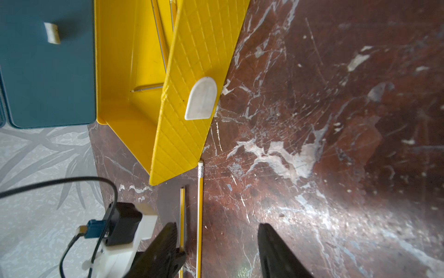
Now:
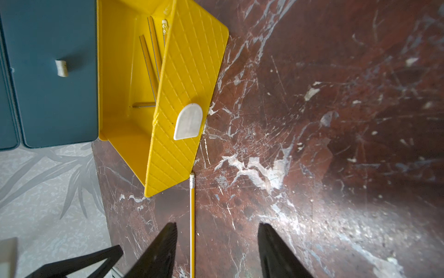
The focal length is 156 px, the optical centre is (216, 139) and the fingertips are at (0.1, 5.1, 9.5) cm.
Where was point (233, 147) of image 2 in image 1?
[250, 130]
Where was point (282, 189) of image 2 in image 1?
[310, 178]
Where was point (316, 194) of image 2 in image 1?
[356, 183]
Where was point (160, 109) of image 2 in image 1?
[170, 81]
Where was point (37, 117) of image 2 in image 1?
[25, 92]
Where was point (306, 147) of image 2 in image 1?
[346, 128]
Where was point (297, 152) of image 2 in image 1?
[334, 134]
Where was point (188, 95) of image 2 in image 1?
[202, 68]
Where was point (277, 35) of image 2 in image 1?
out of view
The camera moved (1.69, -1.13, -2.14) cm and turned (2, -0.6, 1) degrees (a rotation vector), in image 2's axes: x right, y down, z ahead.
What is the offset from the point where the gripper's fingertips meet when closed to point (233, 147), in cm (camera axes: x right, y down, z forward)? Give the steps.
Same point in image 1: (250, 130)
Lens distortion: small
Without the rotation = (250, 130) rotated by (-2, 0.6, -1) degrees = (252, 135)
Parallax in x = 252 - 233 = 19 px
Pixels from centre = 252 - 216 = 36 px
Depth = (focal length * move right - pixels from centre * move ahead) / parallax = (156 * 1.69 - 36 * (-2.14)) / 19 = (263.64 - (-77.04)) / 19 = 340.68 / 19 = 17.9 cm
Right of the camera = (x - centre x) * depth / focal length = (233 - 216) * 17.9 / 156 = 2.0 cm
Down from the camera = (y - centre y) * depth / focal length = (147 - 139) * 17.9 / 156 = 0.9 cm
From the fingertips = (right, down, depth) - fingertips = (2.0, 0.9, 17.9) - (0.1, 5.1, 9.5) = (1.9, -4.2, 8.4) cm
Between the fingers? no
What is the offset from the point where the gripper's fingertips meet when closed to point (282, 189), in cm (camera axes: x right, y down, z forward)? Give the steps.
Same point in image 1: (310, 178)
Lens distortion: small
Without the rotation = (310, 178) rotated by (-2, 0.6, -1) degrees = (314, 182)
Parallax in x = 314 - 282 = 32 px
Pixels from centre = 314 - 216 = 98 px
Depth = (focal length * move right - pixels from centre * move ahead) / parallax = (156 * 1.69 - 98 * (-2.14)) / 32 = (263.64 - (-209.72)) / 32 = 473.36 / 32 = 14.8 cm
Right of the camera ~ 6.2 cm
Down from the camera ~ 4.4 cm
From the fingertips = (right, down, depth) - fingertips = (6.2, 4.4, 14.8) - (0.1, 5.1, 9.5) = (6.1, -0.7, 5.3) cm
Between the fingers? no
